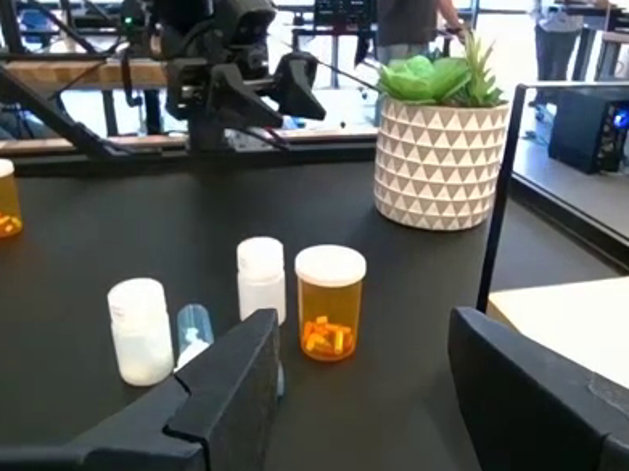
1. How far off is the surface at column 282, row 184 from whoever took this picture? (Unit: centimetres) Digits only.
64
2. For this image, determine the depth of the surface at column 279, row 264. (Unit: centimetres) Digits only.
36
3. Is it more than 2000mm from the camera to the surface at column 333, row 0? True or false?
true
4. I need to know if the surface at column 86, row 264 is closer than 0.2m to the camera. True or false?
false
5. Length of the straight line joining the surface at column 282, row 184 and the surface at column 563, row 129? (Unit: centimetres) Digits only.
320
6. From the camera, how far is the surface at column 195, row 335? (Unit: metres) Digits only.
0.32
